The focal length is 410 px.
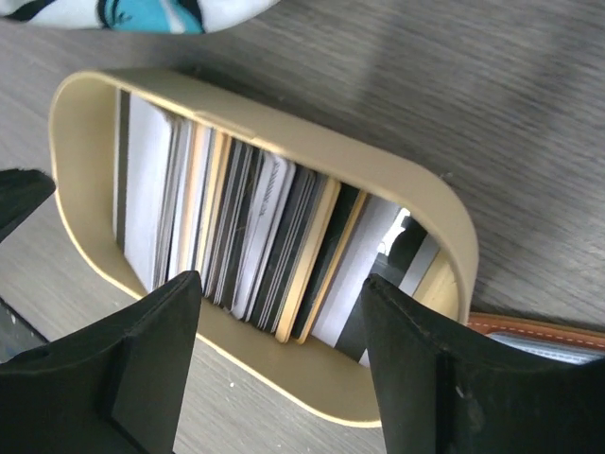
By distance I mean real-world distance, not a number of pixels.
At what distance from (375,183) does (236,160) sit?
59mm

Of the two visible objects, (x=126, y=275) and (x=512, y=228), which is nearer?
(x=512, y=228)

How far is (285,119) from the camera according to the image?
6.03 inches

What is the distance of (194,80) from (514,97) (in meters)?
0.122

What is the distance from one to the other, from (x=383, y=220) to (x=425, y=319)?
59mm

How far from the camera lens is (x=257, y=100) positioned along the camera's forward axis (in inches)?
6.89

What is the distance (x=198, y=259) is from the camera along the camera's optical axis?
0.182 m

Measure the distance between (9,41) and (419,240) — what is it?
0.264m

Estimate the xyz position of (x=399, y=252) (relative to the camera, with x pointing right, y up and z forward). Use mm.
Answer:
(36, -9, 155)

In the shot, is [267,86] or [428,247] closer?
[428,247]

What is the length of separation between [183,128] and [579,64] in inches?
5.08

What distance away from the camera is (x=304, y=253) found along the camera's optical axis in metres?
0.163

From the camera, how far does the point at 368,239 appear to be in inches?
6.22

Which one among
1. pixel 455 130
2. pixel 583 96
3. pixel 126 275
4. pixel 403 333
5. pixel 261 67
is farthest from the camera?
pixel 126 275

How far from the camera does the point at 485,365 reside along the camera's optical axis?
0.215 feet

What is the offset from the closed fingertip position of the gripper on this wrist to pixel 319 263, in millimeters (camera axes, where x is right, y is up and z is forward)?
(16, 5, 19)

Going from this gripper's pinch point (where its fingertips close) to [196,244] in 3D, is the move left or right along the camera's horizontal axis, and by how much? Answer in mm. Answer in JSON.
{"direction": "left", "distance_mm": 38}

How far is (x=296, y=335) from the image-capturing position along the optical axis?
18.8 centimetres

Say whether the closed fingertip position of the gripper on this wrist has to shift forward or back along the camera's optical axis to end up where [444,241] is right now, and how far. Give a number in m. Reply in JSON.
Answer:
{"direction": "back", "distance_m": 0.033}

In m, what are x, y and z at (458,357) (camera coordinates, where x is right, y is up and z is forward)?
(0.028, -0.023, 0.073)

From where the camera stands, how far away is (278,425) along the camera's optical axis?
0.252m

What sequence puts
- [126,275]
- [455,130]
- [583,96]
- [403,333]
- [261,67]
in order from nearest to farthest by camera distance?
[403,333], [583,96], [455,130], [261,67], [126,275]

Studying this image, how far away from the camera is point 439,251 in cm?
14.9

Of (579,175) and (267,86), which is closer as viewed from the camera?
(579,175)

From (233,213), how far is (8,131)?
21.8 cm

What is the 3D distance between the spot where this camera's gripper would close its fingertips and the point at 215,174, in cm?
4.9

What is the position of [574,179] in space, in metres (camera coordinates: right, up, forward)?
(0.086, 0.015, 0.132)
